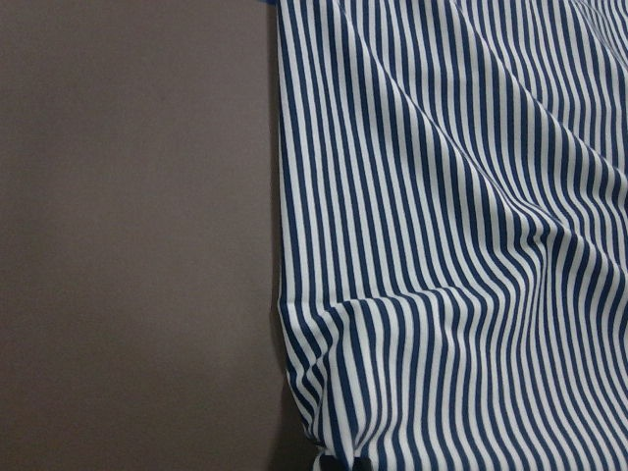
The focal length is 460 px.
pixel <58, 148> compared to pixel <408, 82>, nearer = Pixel <58, 148>
sensor-to-pixel <79, 49> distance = 19.5 centimeters
pixel <268, 306> camera distance = 18.8 centimeters
pixel <408, 82> → pixel <58, 148> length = 16.8 centimeters
measured depth of pixel <509, 449> = 20.4 centimeters
